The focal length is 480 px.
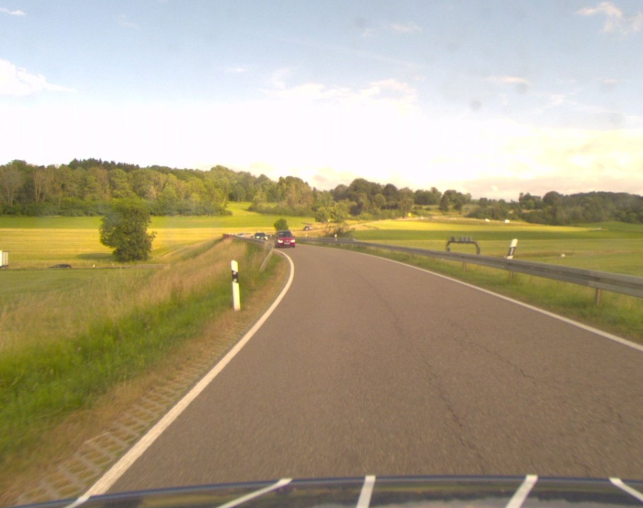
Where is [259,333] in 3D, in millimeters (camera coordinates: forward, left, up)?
(8576, 1005, -1373)

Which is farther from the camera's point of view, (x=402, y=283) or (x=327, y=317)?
(x=402, y=283)

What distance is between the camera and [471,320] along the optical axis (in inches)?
334

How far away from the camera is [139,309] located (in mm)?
10960

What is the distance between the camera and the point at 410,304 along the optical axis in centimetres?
1077

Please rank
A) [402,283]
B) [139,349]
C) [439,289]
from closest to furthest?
1. [139,349]
2. [439,289]
3. [402,283]

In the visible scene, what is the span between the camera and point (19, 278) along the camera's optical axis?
74445 mm

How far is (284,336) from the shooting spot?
815 cm

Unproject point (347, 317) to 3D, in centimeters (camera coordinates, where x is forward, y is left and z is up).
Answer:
(940, -57, -124)

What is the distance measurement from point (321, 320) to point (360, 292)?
3.97 meters

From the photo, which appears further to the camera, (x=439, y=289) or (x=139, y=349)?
(x=439, y=289)

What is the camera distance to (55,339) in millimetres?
6979

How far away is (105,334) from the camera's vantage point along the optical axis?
828 cm

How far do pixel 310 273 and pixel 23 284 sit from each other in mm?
56355

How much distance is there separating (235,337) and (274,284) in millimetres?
7524

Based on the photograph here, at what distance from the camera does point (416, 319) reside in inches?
349

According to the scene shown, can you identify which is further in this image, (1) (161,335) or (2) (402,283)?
(2) (402,283)

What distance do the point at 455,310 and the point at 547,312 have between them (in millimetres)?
1769

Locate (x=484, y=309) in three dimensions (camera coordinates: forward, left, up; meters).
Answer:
(9.58, -3.43, -1.13)

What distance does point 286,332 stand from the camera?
850cm

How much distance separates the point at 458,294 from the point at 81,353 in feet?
26.9

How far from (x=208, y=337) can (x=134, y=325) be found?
6.01 feet

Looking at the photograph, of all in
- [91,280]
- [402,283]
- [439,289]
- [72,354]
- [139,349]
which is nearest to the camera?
[72,354]
